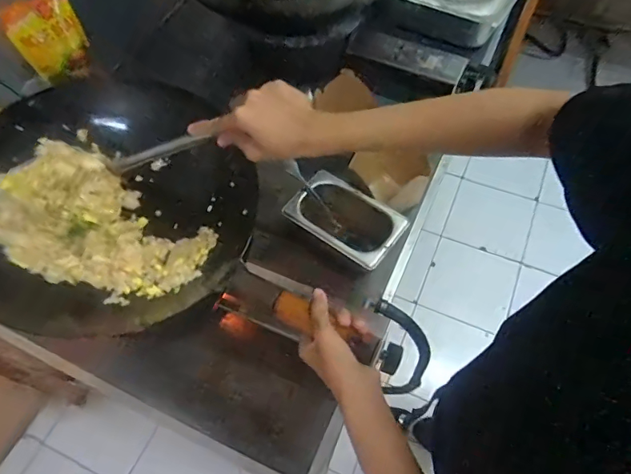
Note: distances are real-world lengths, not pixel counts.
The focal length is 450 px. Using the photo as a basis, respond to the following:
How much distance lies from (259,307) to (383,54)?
63.6 cm

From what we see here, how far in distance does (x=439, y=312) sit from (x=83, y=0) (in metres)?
1.315

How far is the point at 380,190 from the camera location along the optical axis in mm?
860

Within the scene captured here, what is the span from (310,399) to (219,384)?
138mm

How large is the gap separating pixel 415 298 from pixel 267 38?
3.263 feet

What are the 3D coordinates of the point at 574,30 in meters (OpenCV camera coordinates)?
(1.111, -0.884, 1.942)

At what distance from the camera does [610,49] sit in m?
2.031

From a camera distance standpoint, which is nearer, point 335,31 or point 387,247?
point 387,247

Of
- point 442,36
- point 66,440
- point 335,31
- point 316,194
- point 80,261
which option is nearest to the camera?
point 80,261

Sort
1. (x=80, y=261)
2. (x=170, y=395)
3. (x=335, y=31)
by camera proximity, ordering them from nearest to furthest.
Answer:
(x=80, y=261) < (x=170, y=395) < (x=335, y=31)

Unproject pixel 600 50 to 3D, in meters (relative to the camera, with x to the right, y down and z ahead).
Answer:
(1.275, -0.838, 2.029)

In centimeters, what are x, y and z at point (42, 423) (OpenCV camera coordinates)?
(-85.3, 58.1, 141.3)

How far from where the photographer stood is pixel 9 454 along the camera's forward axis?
1395mm

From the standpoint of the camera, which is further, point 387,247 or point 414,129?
point 387,247

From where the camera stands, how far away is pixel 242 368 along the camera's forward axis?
69.4 cm

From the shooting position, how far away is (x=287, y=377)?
687 millimetres

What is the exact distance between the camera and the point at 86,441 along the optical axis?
4.475ft

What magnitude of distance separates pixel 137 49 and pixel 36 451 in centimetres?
121.8

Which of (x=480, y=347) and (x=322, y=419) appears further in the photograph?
(x=480, y=347)

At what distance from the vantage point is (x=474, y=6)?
42.66 inches

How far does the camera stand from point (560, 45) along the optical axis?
2.014 meters

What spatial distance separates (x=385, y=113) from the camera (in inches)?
18.61

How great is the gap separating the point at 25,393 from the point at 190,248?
1.119 m
